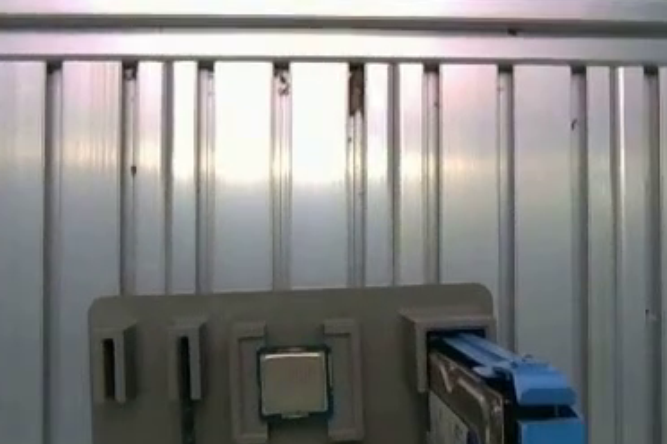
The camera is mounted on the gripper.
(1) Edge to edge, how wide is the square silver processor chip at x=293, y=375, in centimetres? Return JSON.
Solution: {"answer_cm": 3.5}
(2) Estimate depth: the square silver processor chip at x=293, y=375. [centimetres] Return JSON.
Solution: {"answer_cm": 35.1}
